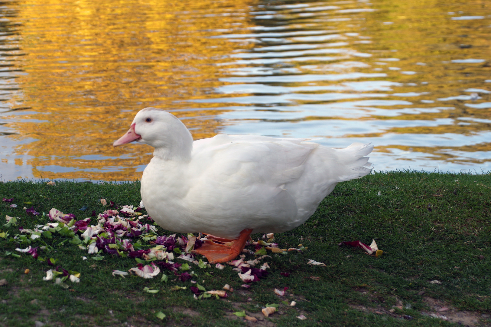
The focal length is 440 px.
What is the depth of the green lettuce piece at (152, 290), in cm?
366.6
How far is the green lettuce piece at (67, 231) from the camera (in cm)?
431.2
